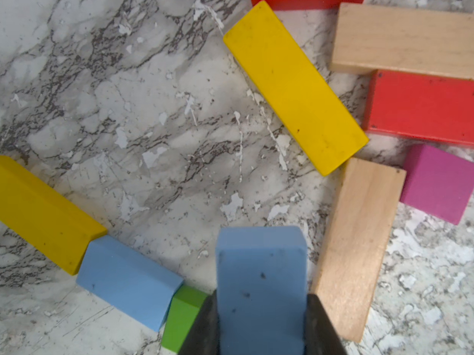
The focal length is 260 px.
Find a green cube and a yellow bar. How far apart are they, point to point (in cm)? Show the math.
Green cube: at (189, 297), depth ~ 15.5 cm
Yellow bar: at (310, 110), depth ~ 13.7 cm
Offset in the image plane ~ 12.4 cm
Depth offset = 15.5 - 13.7 = 1.8 cm
Total distance = sqrt(offset in the image plane**2 + depth offset**2) = sqrt(12.4**2 + 1.8**2) = 12.5 cm
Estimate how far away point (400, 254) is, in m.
0.148
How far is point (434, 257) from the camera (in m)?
0.145
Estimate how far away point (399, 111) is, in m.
0.131
